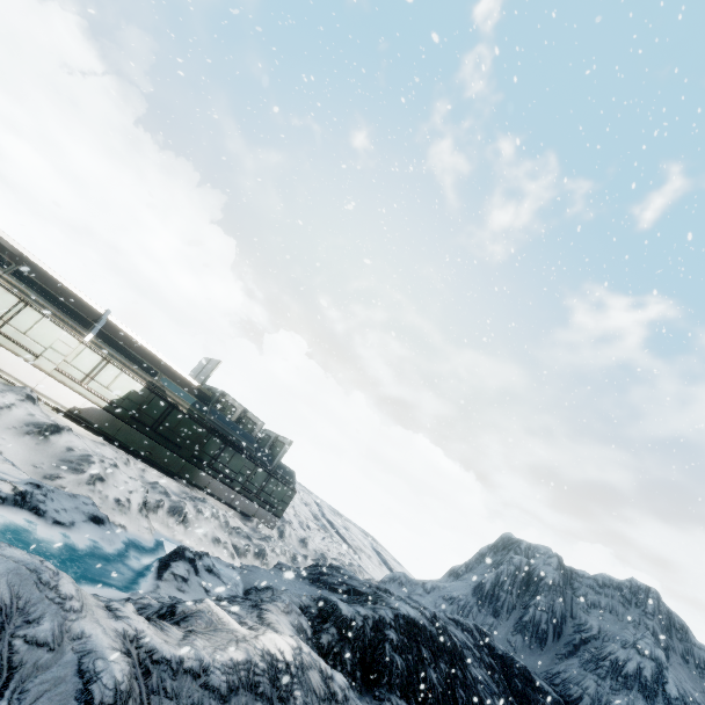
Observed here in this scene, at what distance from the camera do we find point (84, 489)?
1101 centimetres

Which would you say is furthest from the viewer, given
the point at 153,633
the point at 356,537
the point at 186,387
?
the point at 356,537

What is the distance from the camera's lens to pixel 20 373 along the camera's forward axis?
14361mm

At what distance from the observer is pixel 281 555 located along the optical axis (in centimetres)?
1887

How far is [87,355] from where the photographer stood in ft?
51.7

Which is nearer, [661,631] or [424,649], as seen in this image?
[424,649]

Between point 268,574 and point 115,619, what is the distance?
13342 mm

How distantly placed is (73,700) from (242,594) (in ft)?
36.3

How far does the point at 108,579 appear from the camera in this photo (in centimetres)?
856

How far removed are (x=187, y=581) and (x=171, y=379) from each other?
37.5 ft

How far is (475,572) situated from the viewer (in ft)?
106

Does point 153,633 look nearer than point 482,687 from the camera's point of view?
Yes

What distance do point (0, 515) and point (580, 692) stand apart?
27.3 m

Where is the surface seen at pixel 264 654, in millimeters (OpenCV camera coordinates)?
(-1225, 4207, 5158)

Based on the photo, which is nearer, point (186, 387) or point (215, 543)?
point (215, 543)

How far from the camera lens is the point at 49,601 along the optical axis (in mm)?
3526

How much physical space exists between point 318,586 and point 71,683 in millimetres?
15759

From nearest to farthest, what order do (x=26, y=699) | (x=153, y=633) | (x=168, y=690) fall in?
(x=26, y=699) < (x=168, y=690) < (x=153, y=633)

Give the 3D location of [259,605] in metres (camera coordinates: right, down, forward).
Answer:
(-2.23, 6.03, 8.81)

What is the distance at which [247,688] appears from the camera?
4597mm

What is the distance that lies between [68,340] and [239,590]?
39.6ft

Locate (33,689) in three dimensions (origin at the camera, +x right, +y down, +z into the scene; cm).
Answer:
(-249, 263, 285)

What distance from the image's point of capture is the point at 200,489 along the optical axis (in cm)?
1924
